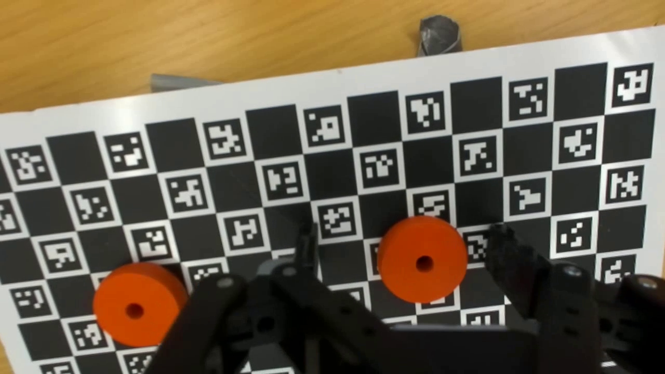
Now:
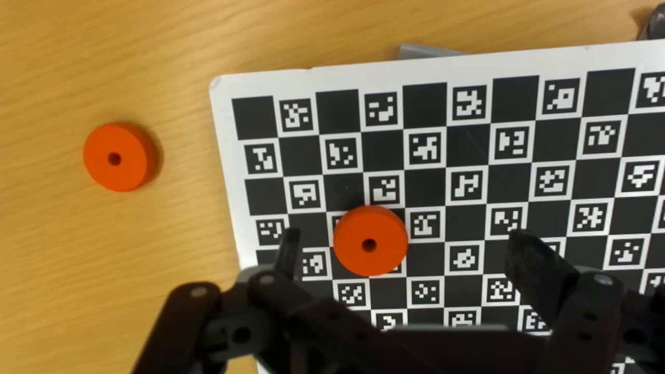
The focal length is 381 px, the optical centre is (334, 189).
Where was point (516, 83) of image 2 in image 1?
[271, 115]
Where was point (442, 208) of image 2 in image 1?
[223, 259]
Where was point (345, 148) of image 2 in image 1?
[95, 199]
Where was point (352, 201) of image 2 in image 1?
[118, 259]
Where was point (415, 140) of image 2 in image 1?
[174, 185]
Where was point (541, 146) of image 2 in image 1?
[316, 182]
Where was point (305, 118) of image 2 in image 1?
[41, 168]
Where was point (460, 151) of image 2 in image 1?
[227, 194]
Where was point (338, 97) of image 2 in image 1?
[73, 142]
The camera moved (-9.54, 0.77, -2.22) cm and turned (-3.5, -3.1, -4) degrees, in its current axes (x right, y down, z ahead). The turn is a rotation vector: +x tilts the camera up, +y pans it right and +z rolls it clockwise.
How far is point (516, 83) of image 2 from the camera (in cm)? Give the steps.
Same point in image 1: (271, 115)
Lens distortion: small
Without the rotation = (271, 115) rotated by (3.5, 3.1, 4) degrees = (297, 88)
Shift in x = 297 - 516 = -219 px
Pixels from centre = 297 - 334 = -37 px
Depth = (focal length * move right - pixels from centre * move ahead) / shift = (381 * (-9.54) - (-37) * (-2.22)) / (-219) = (-3634.74 - 82.14) / (-219) = -3716.88 / (-219) = 17.0 cm
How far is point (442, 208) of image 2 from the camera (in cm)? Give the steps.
Same point in image 1: (223, 259)
Lens distortion: small
Without the rotation = (223, 259) rotated by (3.5, 3.1, 4) degrees = (242, 227)
Shift in x = 242 - 442 = -200 px
Pixels from centre = 242 - 334 = -92 px
Depth = (focal length * move right - pixels from centre * move ahead) / shift = (381 * (-9.54) - (-92) * (-2.22)) / (-200) = (-3634.74 - 204.24) / (-200) = -3838.98 / (-200) = 19.2 cm
